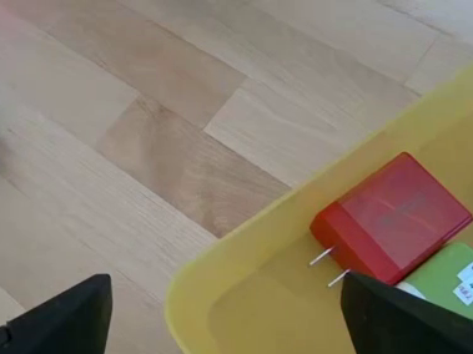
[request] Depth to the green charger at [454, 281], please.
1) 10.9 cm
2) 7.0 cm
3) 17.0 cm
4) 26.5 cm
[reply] 3
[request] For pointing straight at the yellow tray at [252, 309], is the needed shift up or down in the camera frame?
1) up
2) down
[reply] 2
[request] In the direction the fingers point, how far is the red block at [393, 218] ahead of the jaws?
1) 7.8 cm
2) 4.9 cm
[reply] 1
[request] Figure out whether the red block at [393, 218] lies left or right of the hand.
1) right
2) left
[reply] 1
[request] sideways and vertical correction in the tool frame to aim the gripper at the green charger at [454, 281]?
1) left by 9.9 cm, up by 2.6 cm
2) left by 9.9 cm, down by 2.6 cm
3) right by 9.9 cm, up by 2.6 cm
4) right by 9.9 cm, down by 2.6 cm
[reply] 4
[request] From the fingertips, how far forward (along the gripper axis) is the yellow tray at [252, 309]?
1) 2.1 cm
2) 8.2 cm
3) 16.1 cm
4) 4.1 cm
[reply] 2
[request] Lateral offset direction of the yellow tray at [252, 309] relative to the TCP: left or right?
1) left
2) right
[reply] 2
